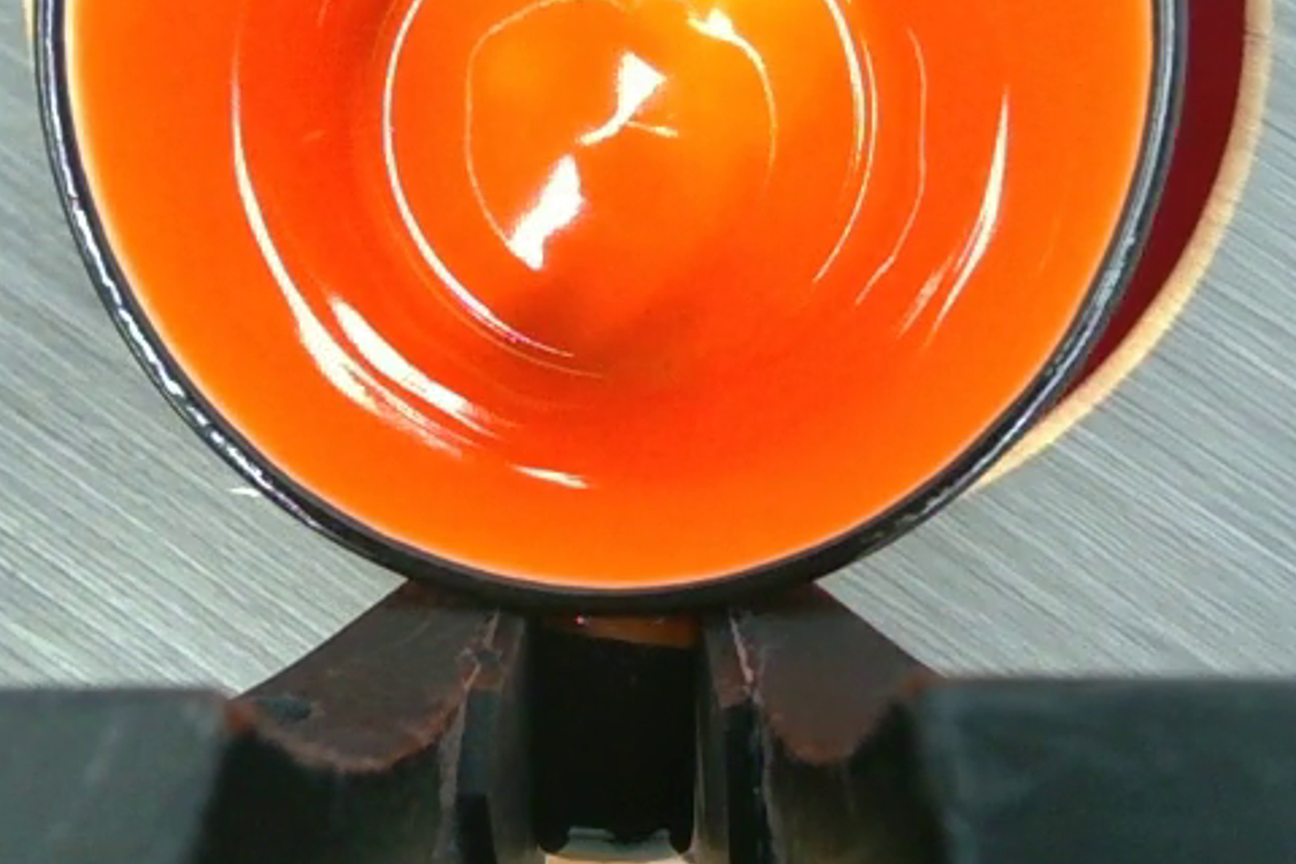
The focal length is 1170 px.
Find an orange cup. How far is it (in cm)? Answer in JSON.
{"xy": [611, 39], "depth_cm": 12.5}
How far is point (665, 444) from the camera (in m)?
0.113
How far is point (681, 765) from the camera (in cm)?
11.2
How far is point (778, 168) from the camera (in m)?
0.125
